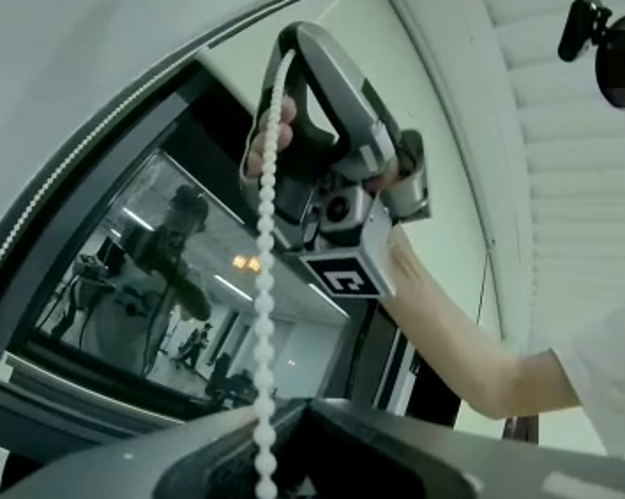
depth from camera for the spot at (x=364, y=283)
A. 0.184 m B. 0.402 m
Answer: A
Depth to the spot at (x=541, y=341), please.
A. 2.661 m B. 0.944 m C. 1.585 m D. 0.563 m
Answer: A
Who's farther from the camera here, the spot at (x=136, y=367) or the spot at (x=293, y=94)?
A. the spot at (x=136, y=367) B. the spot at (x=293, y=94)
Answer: A
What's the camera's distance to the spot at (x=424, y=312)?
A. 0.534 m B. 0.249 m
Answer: B
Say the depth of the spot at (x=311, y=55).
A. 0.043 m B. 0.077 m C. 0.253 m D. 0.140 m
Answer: D
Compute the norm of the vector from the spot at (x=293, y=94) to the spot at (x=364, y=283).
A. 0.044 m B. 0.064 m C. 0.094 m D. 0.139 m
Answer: D
